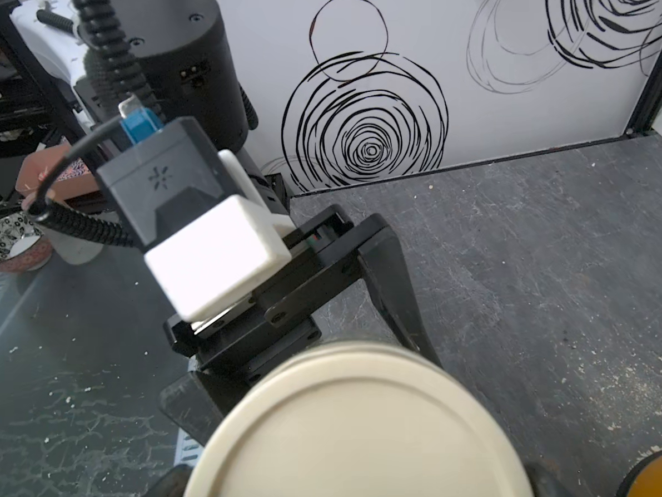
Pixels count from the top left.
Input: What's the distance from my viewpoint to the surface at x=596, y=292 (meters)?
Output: 0.479
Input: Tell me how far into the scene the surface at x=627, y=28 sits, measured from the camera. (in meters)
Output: 0.613
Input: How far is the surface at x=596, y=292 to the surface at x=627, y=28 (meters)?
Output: 0.448
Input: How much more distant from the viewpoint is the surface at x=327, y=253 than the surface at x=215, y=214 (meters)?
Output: 0.069
